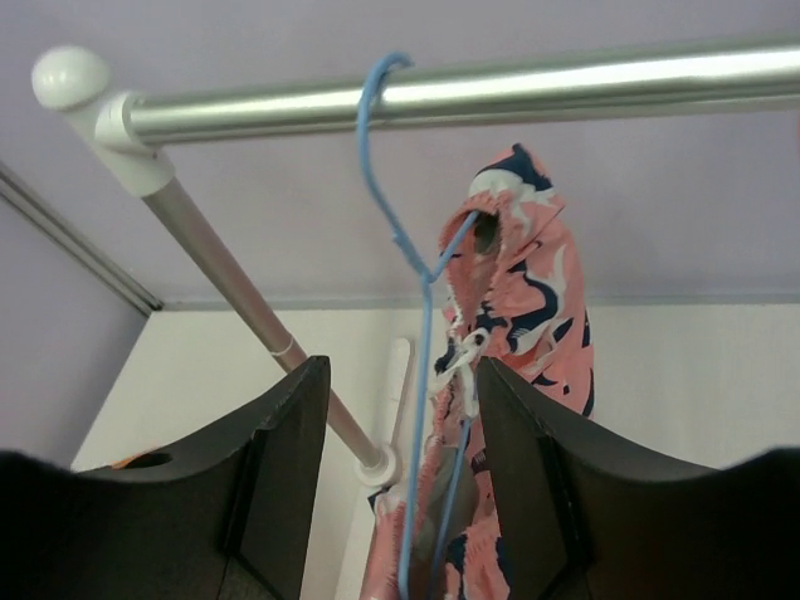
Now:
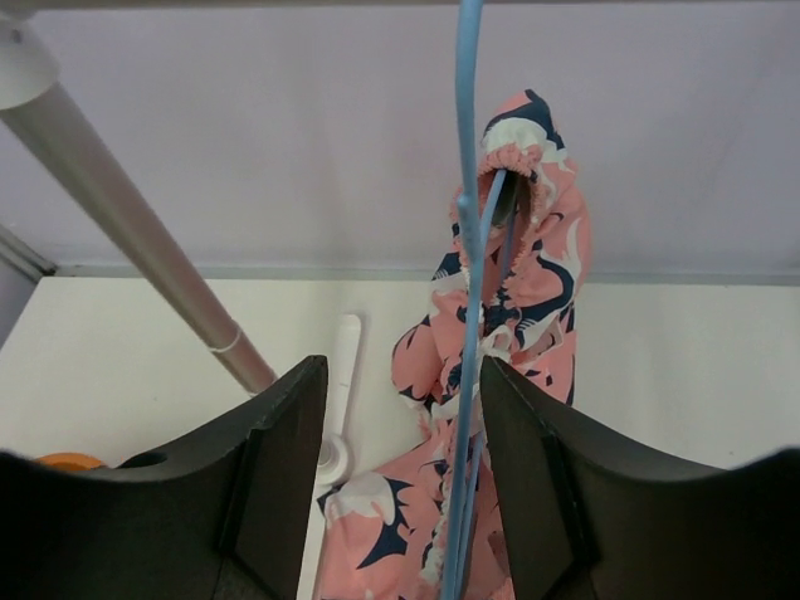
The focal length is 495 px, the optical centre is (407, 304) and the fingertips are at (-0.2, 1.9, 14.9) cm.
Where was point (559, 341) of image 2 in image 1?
[553, 348]
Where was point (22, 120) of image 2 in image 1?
[154, 200]
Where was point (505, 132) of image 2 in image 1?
[483, 181]
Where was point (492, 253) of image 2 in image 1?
[482, 274]
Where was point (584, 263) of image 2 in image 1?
[569, 281]
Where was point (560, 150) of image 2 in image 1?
[544, 190]
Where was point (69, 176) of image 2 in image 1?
[176, 233]
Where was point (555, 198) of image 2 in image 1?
[532, 229]
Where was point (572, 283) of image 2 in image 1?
[557, 298]
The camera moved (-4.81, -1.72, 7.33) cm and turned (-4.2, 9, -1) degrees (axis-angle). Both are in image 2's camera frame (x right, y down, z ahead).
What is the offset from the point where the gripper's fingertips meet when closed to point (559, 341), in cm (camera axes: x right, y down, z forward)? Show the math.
Same point in image 1: (553, 348)
Lens distortion: small
With the camera's turn undone = (553, 348) rotated by (4.2, -9, 1) degrees = (471, 312)
Disparity in x = 471 - 559 = -88 px
Pixels from centre = 471 - 407 = 64 px
Depth = (focal length * move right - pixels from centre * move ahead) / disparity = (495 * (-4.81) - 64 * 7.33) / (-88) = (-2380.95 - 469.12) / (-88) = -2850.07 / (-88) = 32.4 cm
Right of the camera = (x - centre x) * depth / focal length = (559 - 407) * 32.4 / 495 = 9.9 cm
Down from the camera = (y - centre y) * depth / focal length = (341 - 304) * 32.4 / 495 = 2.4 cm
From the fingertips = (right, down, depth) - fingertips = (9.9, 2.4, 32.4) - (-0.2, 1.9, 14.9) = (10.1, 0.5, 17.5) cm
Between the fingers? no
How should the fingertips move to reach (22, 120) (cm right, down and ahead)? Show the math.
Same point in image 1: (154, 200)
Lens distortion: small
With the camera's turn undone = (154, 200) rotated by (4.2, -9, 1) degrees = (42, 143)
Disparity in y = 143 - 120 = 23 px
Pixels from centre = 143 - 304 = -161 px
Depth = (focal length * move down - pixels from centre * move ahead) / disparity = (495 * (-1.72) - (-161) * 7.33) / 23 = (-851.4 - (-1180.13)) / 23 = 328.73 / 23 = 14.3 cm
Right of the camera ≈ -11.3 cm
Down from the camera ≈ -5.4 cm
From the fingertips = (right, down, depth) - fingertips = (-11.3, -5.4, 14.3) - (-0.2, 1.9, 14.9) = (-11.1, -7.3, -0.6) cm
Between the fingers? no
